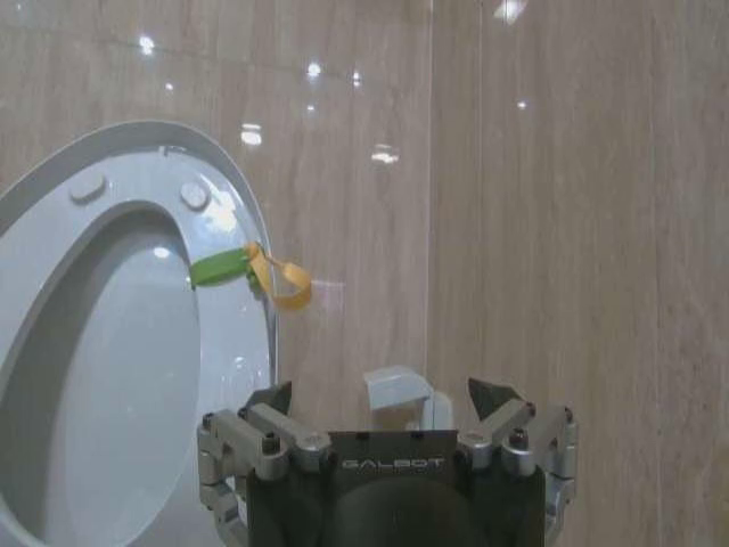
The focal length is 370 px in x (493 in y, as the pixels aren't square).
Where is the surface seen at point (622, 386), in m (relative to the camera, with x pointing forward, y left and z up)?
(0.283, -0.195, -0.063)

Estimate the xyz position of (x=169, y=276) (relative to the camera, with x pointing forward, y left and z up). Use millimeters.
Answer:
(475, 258, 2)

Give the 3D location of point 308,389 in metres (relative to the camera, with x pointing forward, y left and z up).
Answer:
(0.715, 0.118, -0.161)

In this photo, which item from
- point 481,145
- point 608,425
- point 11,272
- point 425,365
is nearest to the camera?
point 608,425

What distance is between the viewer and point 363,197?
787 millimetres

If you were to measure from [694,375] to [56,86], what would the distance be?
3.279 ft

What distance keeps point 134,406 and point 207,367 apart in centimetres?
11.7

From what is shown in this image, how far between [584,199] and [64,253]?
1.871 ft

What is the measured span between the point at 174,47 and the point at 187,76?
5.4 cm

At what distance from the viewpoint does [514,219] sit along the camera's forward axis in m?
0.454

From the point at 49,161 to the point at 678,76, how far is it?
2.224ft

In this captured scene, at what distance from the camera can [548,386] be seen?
0.368m

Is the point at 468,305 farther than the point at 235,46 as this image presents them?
No

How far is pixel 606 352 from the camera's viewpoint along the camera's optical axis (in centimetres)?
30.0

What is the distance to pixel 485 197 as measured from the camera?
1.758 ft

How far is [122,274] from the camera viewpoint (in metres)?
0.470

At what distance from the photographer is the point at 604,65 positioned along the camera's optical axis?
1.074 feet

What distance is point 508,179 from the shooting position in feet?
1.567

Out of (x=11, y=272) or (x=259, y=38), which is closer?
(x=11, y=272)

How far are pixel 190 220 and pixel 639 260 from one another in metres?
0.472

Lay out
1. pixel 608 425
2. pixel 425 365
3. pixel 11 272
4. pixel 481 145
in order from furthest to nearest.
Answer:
pixel 425 365
pixel 481 145
pixel 11 272
pixel 608 425

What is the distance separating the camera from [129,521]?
16.00 inches

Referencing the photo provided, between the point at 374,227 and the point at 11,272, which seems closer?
the point at 11,272
